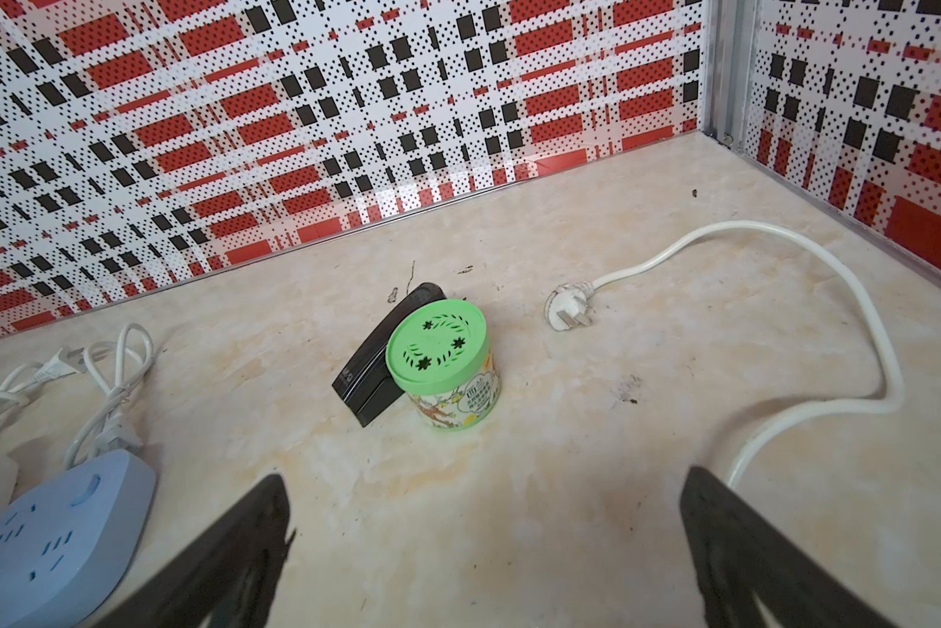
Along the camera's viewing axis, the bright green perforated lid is 0.253 m out.
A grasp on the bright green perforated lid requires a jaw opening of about 0.065 m.
